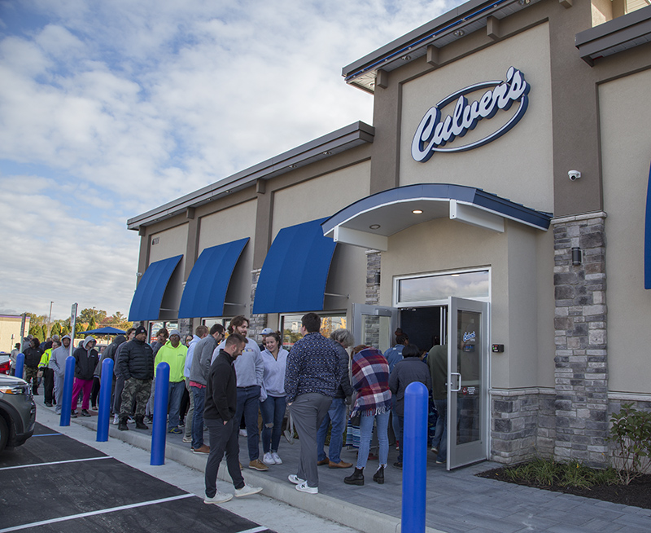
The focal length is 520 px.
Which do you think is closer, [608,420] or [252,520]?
[252,520]

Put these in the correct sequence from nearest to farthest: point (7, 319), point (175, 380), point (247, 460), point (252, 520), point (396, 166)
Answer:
point (252, 520), point (247, 460), point (175, 380), point (396, 166), point (7, 319)

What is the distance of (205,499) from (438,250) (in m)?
5.77

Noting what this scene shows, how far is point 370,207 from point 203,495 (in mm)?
5275

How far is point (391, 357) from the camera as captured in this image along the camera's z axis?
8.78 metres

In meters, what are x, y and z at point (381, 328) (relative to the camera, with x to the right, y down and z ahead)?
(1.05, 1.16, 9.77)

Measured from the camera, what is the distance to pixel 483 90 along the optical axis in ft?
33.4

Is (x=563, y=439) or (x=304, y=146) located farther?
(x=304, y=146)

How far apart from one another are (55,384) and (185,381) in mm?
4713

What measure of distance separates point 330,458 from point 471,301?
3206 mm

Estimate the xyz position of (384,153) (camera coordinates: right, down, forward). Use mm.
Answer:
(1370, -2618, 12000)

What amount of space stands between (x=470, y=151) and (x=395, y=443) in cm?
573

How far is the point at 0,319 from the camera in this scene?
60.2 metres

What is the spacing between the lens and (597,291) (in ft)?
26.0

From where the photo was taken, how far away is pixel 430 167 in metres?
10.9

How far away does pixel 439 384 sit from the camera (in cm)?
830

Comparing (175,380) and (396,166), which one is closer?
(175,380)

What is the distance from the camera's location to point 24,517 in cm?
521

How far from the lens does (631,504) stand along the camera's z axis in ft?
19.8

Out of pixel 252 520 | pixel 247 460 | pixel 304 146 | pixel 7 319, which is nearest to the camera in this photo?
pixel 252 520

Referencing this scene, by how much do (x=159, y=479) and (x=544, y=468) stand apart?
528 cm

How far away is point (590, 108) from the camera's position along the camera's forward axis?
8.46 m

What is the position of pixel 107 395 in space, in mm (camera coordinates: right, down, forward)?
(-3941, 2327, 9320)
